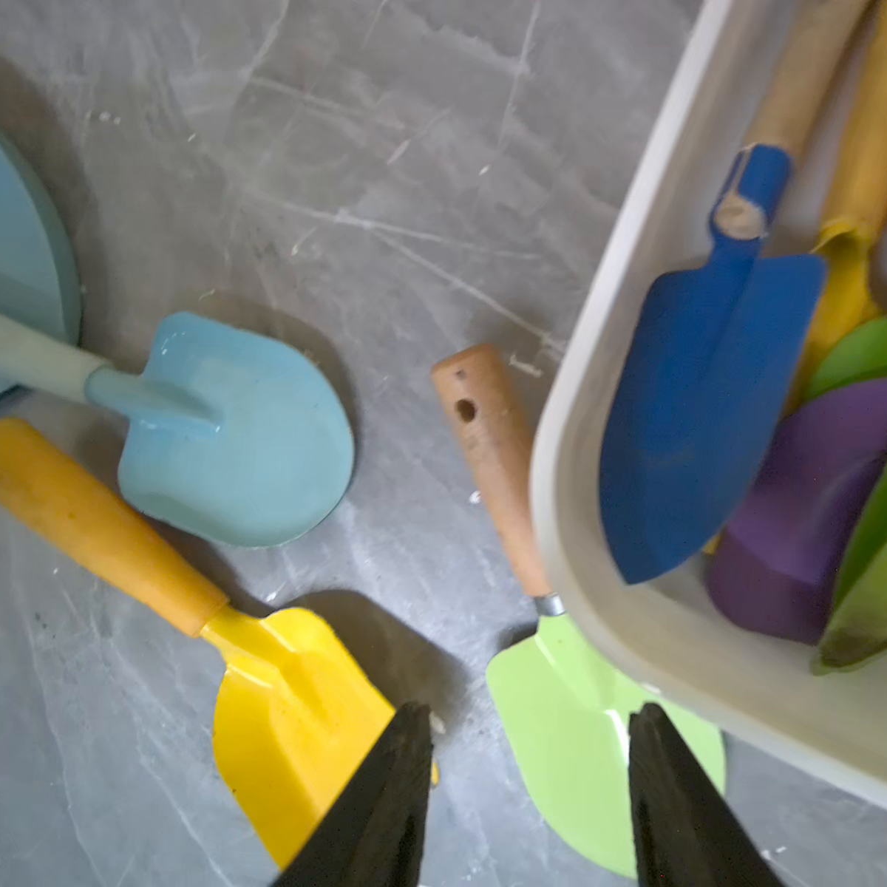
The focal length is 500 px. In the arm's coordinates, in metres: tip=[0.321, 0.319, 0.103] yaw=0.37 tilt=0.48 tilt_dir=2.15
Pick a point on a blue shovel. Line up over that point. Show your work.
Blue shovel: at (709, 364)
Where the gripper would land: (546, 607)
Gap right in the image ≈ 0.048 m
Gap up in the image ≈ 0.073 m
Image right, in the arm's axes = (cos(yaw), sin(yaw)) = (cos(0.37), sin(0.37)) = (0.932, 0.362)
Image up, in the arm's axes = (-sin(yaw), cos(yaw)) = (-0.362, 0.932)
Move = gap right * image right + gap up * image up = 0.048 * (0.932, 0.362) + 0.073 * (-0.362, 0.932) = (0.018, 0.085) m
Target = tip + move = (0.321, 0.319) + (0.018, 0.085) = (0.339, 0.404) m
Length of the move = sqrt(0.018^2 + 0.085^2) = 0.087 m
Lined up already (within 0.02 m)? 0.087 >= 0.02, so no
